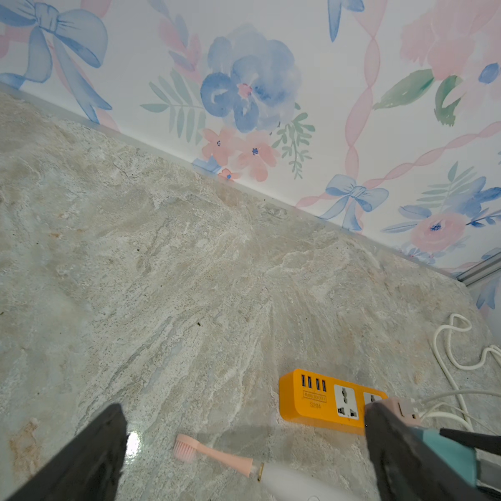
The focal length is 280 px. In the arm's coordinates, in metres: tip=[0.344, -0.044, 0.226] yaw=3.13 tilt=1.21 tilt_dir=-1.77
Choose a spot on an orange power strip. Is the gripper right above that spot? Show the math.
Orange power strip: pixel (320, 401)
Where the gripper would land: (133, 471)
Error right in the picture ~ 0.192 m
Error up in the picture ~ 0.067 m
Picture right, in the arm's axes = (cos(yaw), sin(yaw)) = (cos(3.13), sin(3.13)) = (-1.000, 0.012)
Picture up, in the arm's axes = (-sin(yaw), cos(yaw)) = (-0.012, -1.000)
Move = error right * picture right + error up * picture up = 0.192 * (-1.000, 0.012) + 0.067 * (-0.012, -1.000) = (-0.193, -0.065) m
New position = tip + move = (0.344, -0.044) + (-0.193, -0.065) = (0.151, -0.109) m
Distance to move = sqrt((-0.193)**2 + (-0.065)**2) = 0.204 m
Lined up (within 0.02 m)? 0.204 >= 0.02, so no
